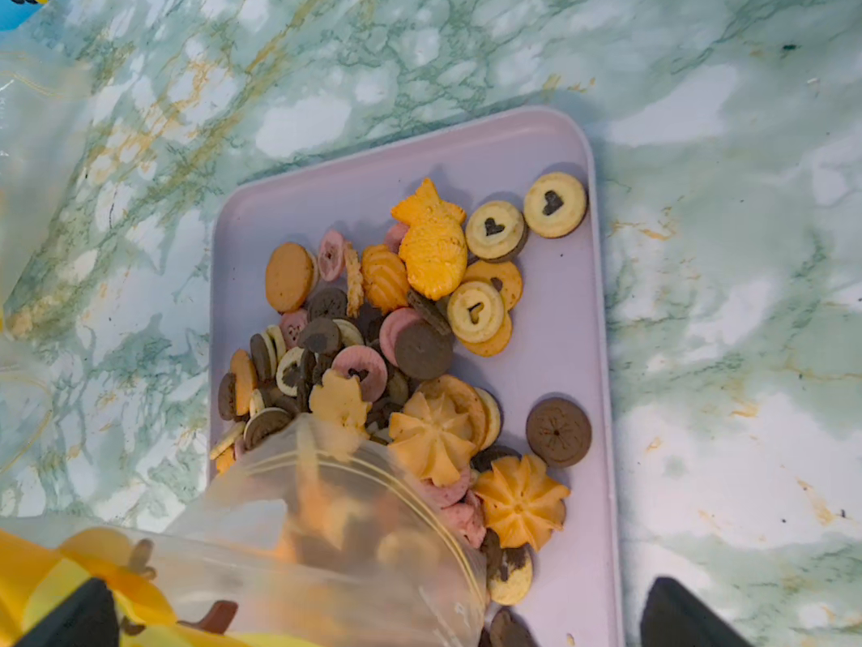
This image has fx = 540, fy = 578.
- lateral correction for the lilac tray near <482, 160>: right
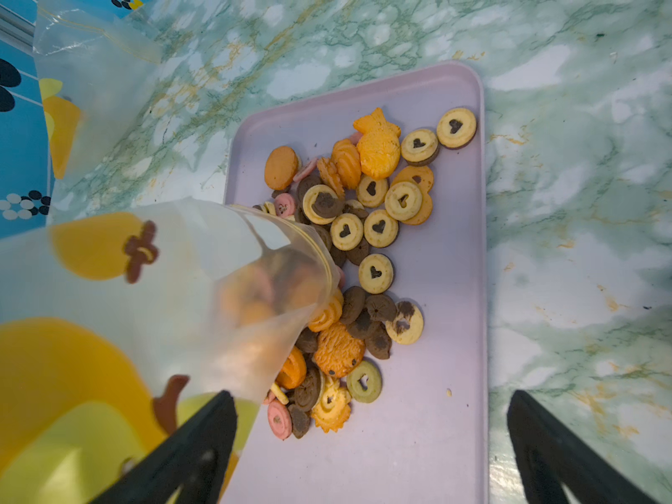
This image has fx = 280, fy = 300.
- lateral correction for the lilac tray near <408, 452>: right
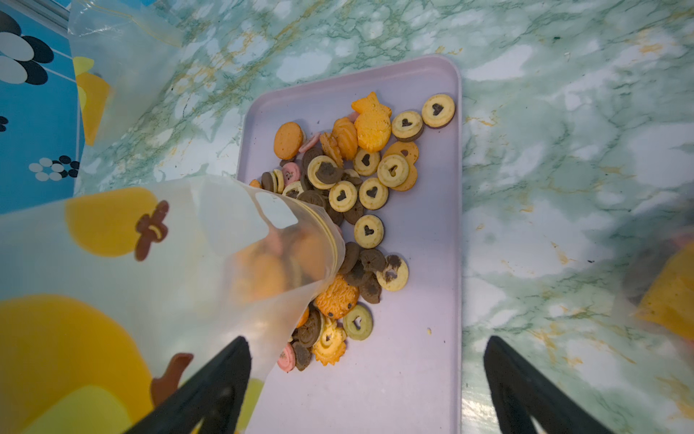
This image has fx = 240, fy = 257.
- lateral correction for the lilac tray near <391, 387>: right
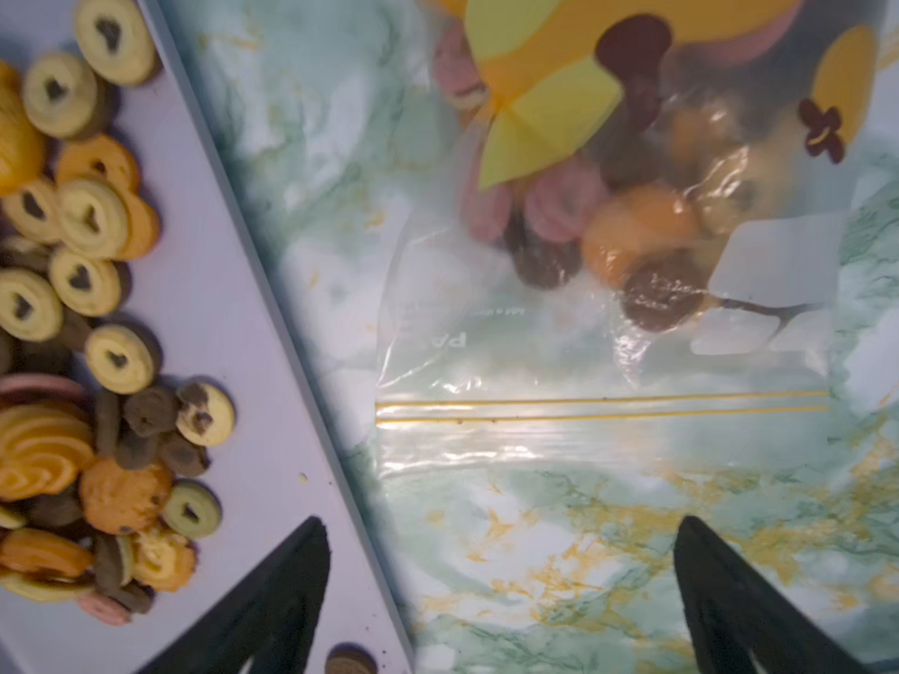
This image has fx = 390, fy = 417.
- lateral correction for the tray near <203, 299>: left
